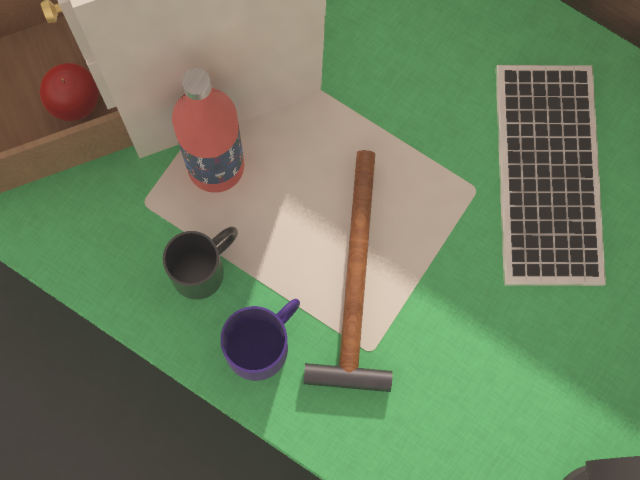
The bottle at (208, 134) lies at roughly 130 cm from the camera.
The mug at (257, 340) sits 145 cm from the camera.
From where the picture was taken, the surface at (498, 79) is about 153 cm away.
